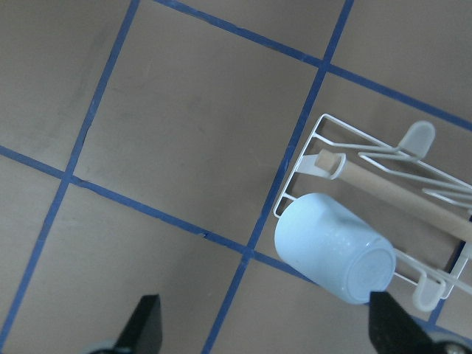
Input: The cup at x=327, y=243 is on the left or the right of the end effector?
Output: right
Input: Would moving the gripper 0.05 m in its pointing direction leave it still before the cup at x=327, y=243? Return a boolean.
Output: true
